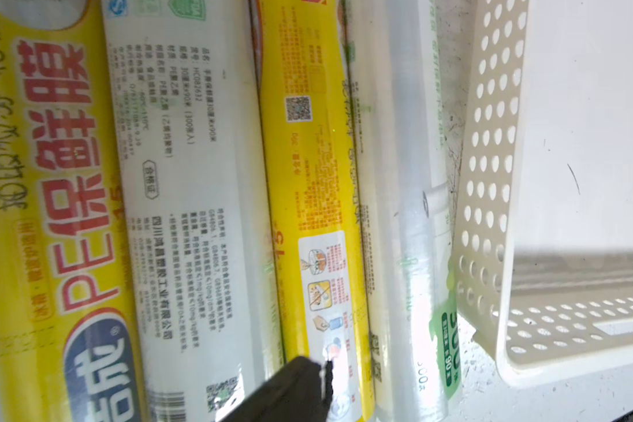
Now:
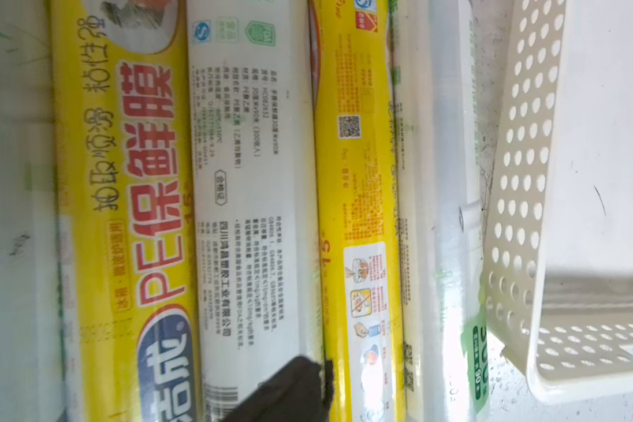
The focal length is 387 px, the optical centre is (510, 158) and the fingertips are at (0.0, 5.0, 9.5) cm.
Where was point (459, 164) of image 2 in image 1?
[422, 146]
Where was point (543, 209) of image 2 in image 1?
[511, 191]
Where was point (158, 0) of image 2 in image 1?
out of view
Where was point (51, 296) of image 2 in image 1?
out of view
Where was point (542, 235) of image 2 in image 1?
[510, 217]
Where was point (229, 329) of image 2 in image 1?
[170, 332]
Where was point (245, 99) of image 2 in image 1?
[173, 80]
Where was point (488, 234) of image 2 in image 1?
[458, 218]
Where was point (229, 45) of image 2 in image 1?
[150, 19]
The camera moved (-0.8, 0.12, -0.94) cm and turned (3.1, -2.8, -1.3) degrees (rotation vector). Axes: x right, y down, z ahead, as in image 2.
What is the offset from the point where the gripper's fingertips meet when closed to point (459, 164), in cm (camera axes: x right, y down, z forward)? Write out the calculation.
Same point in image 1: (422, 146)
Lens distortion: small
With the camera's turn undone = (422, 146) rotated by (-3.1, 2.8, 1.3) degrees = (442, 165)
Shift in x = 442 − 459 = -17 px
Pixels from centre = 442 − 510 = -68 px
Depth = (focal length × move right − pixels from centre × move ahead) / shift = (387 × (-0.8) − (-68) × (-0.94)) / (-17) = (-309.6 − 63.92) / (-17) = -373.52 / (-17) = 22.0 cm
Right of the camera = (x − centre x) × depth / focal length = (459 − 510) × 22.0 / 387 = -2.9 cm
Down from the camera = (y − centre y) × depth / focal length = (164 − 158) × 22.0 / 387 = 0.3 cm
From the fingertips = (right, down, depth) − fingertips = (-2.9, 0.3, 22.0) − (0.0, 5.0, 9.5) = (-2.9, -4.7, 12.5) cm
Would the fingertips close on that exact spot? no
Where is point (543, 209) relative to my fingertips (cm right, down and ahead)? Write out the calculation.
Same point in image 1: (511, 191)
Lens distortion: small
With the camera's turn undone = (511, 191) rotated by (-3.1, 2.8, 1.3) degrees = (529, 212)
Shift in x = 529 − 543 = -14 px
Pixels from centre = 529 − 510 = 19 px
Depth = (focal length × move right − pixels from centre × move ahead) / shift = (387 × (-0.8) − 19 × (-0.94)) / (-14) = (-309.6 − (-17.86)) / (-14) = -291.74 / (-14) = 20.8 cm
Right of the camera ≈ 1.8 cm
Down from the camera ≈ 2.6 cm
From the fingertips = (right, down, depth) − fingertips = (1.8, 2.6, 20.8) − (0.0, 5.0, 9.5) = (1.8, -2.4, 11.3) cm
Would the fingertips close on that exact spot? no
